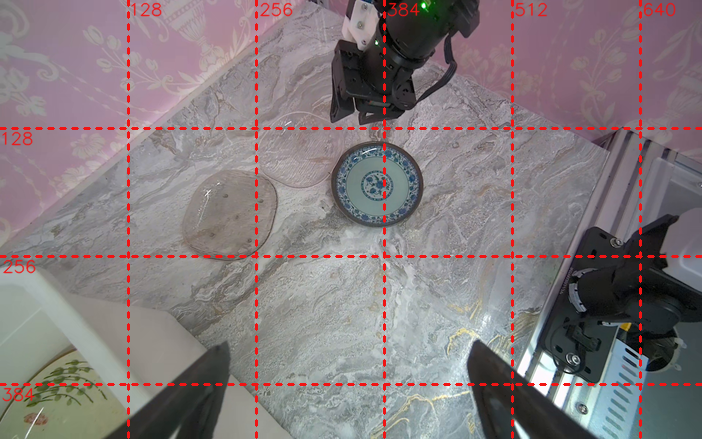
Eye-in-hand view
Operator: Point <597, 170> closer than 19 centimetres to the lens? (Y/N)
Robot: N
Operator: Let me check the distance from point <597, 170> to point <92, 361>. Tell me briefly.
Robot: Somewhere around 68.1 centimetres.
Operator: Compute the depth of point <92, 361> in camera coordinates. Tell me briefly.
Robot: About 17.7 centimetres.
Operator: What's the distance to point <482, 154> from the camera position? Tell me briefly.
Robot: Estimated at 44.0 centimetres.
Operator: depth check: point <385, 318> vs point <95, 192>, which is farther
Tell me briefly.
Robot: Point <95, 192> is the farther one.
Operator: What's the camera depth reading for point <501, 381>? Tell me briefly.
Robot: 7.4 centimetres, roughly.
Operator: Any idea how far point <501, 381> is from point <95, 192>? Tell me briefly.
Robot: 61.8 centimetres
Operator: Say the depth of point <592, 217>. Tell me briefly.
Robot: Looks like 39.2 centimetres.
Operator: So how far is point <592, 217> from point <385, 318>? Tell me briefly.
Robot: About 36.5 centimetres apart.
